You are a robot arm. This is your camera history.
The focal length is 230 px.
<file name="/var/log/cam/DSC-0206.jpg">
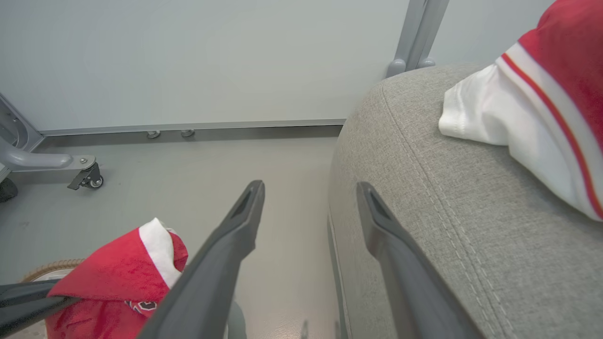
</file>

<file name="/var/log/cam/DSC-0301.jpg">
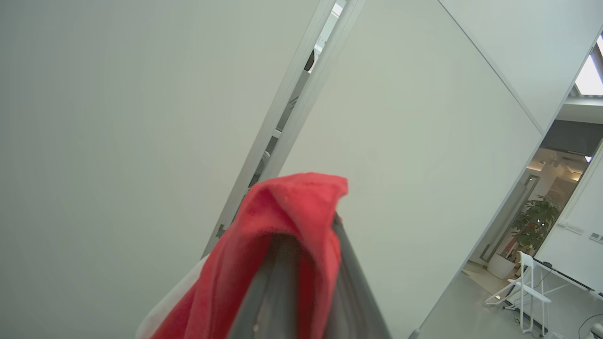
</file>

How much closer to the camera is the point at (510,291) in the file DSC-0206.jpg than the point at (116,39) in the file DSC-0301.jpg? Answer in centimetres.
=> 26.4 centimeters
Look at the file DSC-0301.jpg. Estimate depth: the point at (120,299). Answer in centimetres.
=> 52.8 centimeters
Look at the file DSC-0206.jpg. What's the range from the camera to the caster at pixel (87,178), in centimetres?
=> 53.6 centimeters
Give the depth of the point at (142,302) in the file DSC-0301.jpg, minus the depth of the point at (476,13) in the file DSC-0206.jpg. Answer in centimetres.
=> 10.1 centimeters
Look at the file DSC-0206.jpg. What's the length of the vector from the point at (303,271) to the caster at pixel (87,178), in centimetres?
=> 55.6 centimeters
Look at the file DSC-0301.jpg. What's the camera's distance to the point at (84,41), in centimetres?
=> 36.5 centimeters
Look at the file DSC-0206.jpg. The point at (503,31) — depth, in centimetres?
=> 47.1 centimeters
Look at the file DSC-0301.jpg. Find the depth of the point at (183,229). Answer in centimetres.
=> 53.5 centimeters
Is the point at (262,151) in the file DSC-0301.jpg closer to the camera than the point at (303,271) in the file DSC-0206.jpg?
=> nope
